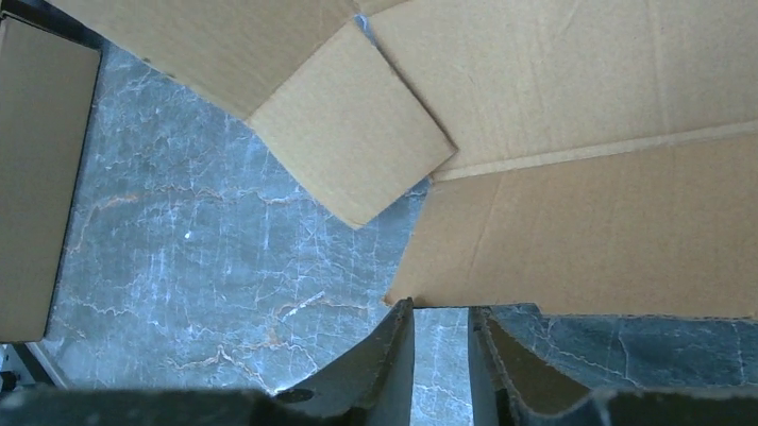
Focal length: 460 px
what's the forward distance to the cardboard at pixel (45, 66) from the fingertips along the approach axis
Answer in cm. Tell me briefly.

26.3 cm from the fingertips.

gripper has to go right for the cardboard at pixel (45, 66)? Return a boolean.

False

